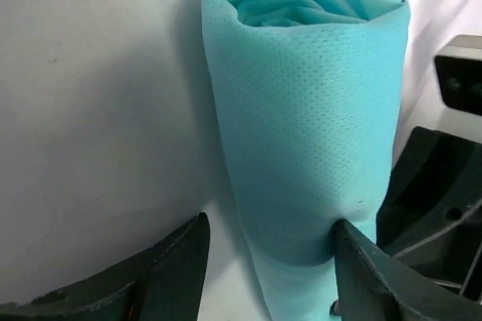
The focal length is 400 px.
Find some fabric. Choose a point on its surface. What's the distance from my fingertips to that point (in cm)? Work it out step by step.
Where the fingertips would meet: at (270, 227), depth ≈ 14.9 cm
Fabric: at (305, 33), depth ≈ 10.3 cm
Forward = object depth - fingertip depth = 10.3 - 14.9 = -4.6 cm
Right of the fingertips ≈ 1.1 cm
Down from the fingertips ≈ -5.6 cm
Total distance = sqrt(forward^2 + right^2 + down^2) = sqrt((-4.6)^2 + 1.1^2 + (-5.6)^2) = 7.3 cm
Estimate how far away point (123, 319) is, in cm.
7.4
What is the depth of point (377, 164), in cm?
14.1
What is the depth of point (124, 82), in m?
0.11
